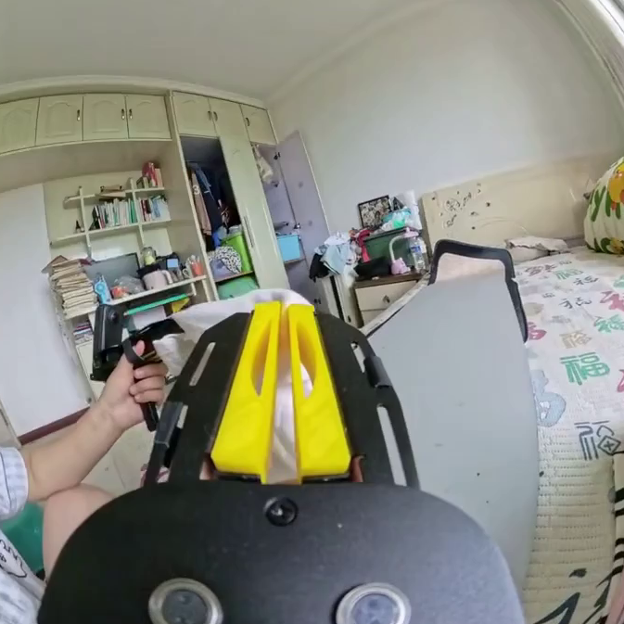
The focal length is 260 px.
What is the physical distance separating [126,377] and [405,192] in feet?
7.601

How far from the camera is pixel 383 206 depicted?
2228 millimetres

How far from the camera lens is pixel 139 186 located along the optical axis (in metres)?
1.942

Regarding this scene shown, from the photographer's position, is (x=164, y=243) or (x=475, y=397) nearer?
(x=475, y=397)

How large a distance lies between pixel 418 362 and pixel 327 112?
2.746 meters

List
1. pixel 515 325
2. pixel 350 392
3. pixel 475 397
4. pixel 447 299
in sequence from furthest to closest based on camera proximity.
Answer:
pixel 447 299, pixel 515 325, pixel 475 397, pixel 350 392

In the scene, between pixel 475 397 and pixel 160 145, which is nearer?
pixel 475 397

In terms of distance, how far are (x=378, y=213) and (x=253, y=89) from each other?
6.770 feet

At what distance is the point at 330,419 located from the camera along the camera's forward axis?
0.229 feet

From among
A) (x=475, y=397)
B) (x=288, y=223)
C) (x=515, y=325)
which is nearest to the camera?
(x=475, y=397)

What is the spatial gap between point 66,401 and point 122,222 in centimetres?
168.2

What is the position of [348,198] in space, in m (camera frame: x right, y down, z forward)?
(0.376, -1.116, 2.443)

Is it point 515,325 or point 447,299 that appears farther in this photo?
point 447,299

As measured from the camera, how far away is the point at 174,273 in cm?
199.1

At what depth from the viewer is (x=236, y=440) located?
0.203 ft

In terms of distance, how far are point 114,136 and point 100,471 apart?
236.6 centimetres

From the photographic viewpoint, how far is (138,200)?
1925mm

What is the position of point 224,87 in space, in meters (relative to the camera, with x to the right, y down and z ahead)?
(-0.878, -2.437, 2.085)

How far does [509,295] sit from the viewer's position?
0.809 meters

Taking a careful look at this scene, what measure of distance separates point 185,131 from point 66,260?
151.7 cm

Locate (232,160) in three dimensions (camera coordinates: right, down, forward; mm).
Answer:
(-750, -1476, 2205)

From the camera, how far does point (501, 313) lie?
0.666 m

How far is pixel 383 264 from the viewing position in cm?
196.1
